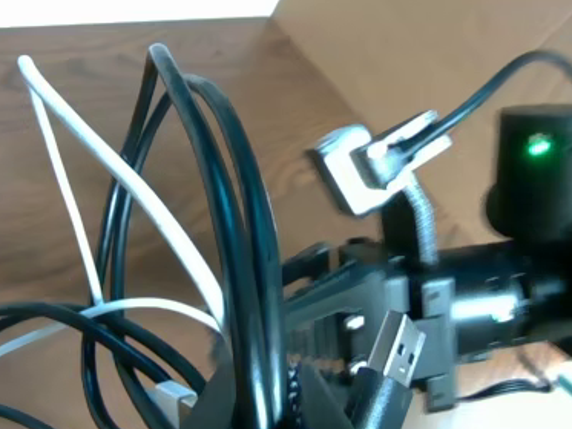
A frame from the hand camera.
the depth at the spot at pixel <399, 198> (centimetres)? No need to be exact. About 24cm from the camera.
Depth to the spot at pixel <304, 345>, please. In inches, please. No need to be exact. Roughly 9in.
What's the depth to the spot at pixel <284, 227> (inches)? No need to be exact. 25in or so.
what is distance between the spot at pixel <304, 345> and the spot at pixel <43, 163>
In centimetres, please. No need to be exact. They're about 40cm apart.
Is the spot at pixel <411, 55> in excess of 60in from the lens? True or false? False
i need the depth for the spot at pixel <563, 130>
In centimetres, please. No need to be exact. 22cm or so.
